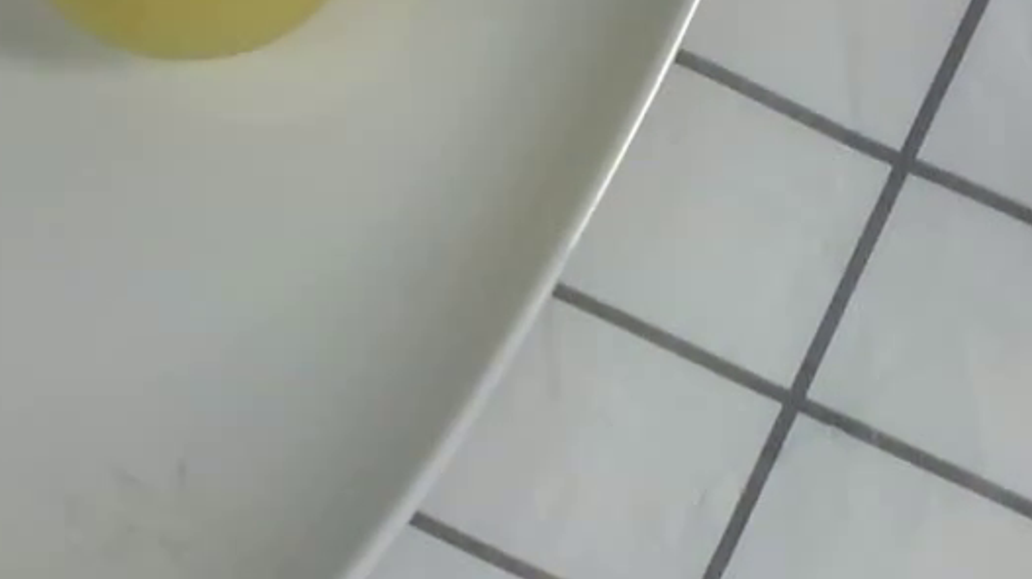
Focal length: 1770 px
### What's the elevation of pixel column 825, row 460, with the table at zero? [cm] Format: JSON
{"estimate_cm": 0.0}

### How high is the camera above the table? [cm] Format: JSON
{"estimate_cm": 26.4}

